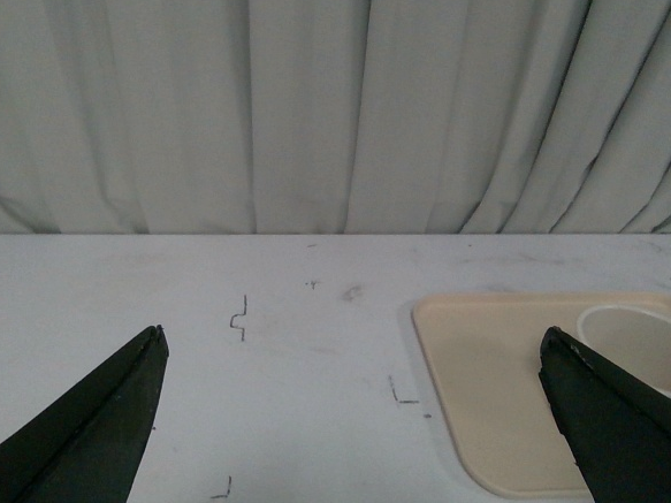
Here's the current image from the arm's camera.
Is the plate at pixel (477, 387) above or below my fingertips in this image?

Below

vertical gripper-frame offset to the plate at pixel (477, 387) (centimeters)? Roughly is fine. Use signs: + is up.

-25

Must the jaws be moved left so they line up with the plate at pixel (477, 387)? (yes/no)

No

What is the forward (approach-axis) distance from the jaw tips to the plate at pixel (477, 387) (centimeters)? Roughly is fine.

21

